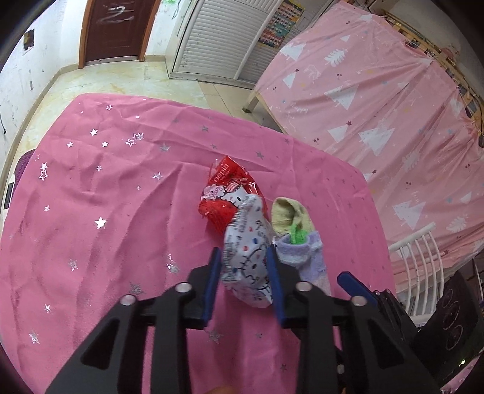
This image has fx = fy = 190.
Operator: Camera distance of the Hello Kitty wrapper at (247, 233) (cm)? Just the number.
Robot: 12.2
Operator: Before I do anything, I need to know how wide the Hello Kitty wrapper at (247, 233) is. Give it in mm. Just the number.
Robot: 27
